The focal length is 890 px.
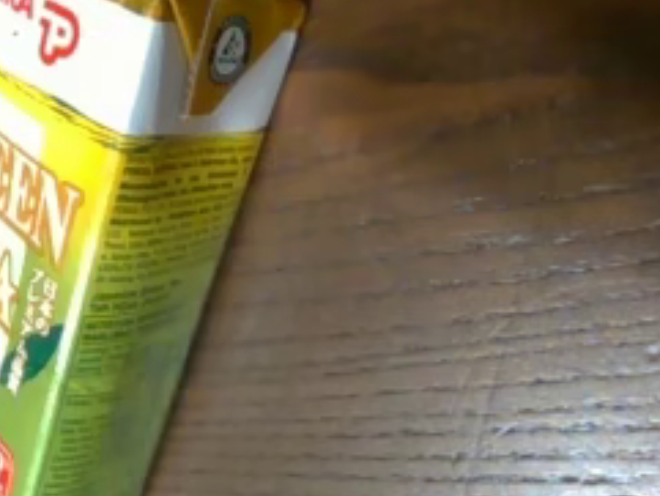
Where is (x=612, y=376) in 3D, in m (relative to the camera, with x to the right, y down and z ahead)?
(0.040, 0.019, 0.134)

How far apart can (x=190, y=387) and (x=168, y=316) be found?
27 millimetres

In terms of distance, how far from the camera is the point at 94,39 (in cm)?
12.1

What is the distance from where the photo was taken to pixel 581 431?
0.452ft

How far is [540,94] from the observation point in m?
0.133

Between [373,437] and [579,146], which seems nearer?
[579,146]

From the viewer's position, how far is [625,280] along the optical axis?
5.18 inches

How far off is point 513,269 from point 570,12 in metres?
0.038

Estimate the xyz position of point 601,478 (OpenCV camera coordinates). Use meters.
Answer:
(0.040, 0.034, 0.137)

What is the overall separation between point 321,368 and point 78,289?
0.048 meters

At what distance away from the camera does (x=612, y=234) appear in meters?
0.131

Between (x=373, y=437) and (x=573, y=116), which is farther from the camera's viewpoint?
(x=373, y=437)

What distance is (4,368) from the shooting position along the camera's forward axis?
0.145m

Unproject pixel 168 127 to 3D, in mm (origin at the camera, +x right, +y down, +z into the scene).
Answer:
(-24, -17, 127)

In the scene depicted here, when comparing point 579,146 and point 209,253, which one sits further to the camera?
point 209,253

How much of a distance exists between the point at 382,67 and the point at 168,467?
0.300 ft

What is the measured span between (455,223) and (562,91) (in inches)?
0.99

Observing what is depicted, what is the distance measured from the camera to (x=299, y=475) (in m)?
0.164

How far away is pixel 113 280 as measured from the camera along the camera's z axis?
13.4 cm

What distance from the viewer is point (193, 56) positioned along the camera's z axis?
125mm
